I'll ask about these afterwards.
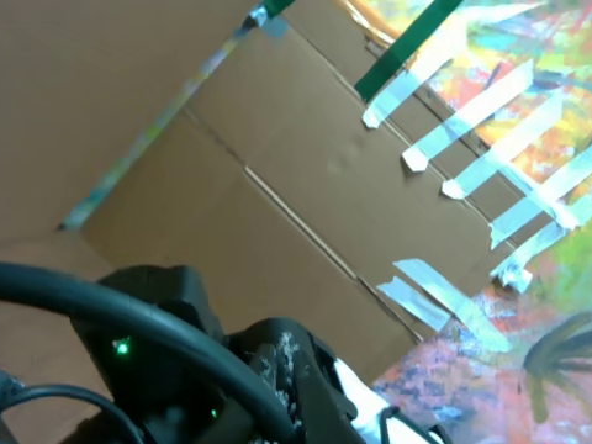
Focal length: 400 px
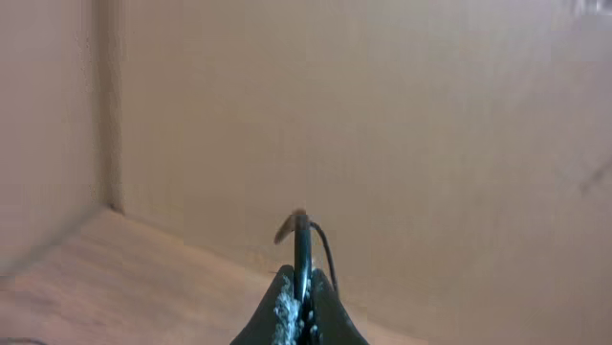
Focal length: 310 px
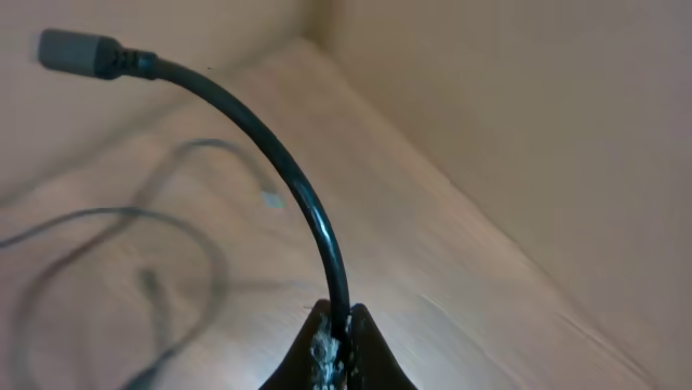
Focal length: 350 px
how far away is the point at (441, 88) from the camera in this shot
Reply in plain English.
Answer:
Somewhere near 456 mm.
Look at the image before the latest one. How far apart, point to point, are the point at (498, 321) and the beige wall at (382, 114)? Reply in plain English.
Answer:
Roughly 585 mm.
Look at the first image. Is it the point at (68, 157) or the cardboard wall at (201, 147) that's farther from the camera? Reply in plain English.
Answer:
The cardboard wall at (201, 147) is the more distant one.
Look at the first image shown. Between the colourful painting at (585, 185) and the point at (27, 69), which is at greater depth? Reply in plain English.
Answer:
the colourful painting at (585, 185)
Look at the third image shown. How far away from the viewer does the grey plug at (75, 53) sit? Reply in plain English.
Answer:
Somewhere near 74 mm.
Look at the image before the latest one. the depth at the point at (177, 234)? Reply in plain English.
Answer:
The camera is 813 mm from the point at (177, 234).
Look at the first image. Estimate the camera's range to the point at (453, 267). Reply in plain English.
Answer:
The depth is 963 mm.
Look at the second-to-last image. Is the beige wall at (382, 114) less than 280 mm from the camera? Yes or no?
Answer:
No.
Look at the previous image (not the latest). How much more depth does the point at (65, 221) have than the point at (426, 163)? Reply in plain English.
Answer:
by 167 mm
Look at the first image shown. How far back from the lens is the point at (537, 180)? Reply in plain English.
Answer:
923 mm or so.
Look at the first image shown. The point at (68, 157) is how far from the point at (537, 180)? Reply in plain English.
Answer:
Approximately 1024 mm.
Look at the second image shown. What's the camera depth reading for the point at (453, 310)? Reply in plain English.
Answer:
Its depth is about 743 mm.
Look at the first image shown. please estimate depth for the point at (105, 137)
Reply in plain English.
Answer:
Somewhere near 858 mm.
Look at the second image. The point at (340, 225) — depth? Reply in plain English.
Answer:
I'd say 689 mm.
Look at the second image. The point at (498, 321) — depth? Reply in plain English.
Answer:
I'd estimate 728 mm.
